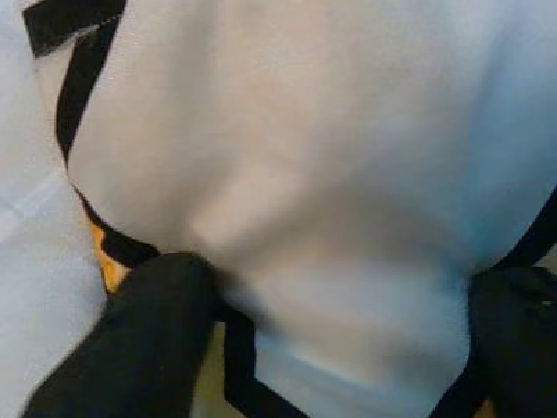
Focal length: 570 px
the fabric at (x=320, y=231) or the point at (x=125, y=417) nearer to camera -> point at (x=125, y=417)
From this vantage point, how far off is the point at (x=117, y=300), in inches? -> 3.2
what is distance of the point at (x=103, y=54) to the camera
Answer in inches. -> 3.4
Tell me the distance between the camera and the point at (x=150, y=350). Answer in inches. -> 2.8
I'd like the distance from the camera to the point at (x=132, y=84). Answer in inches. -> 3.3
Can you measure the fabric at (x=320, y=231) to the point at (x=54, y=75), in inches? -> 1.9
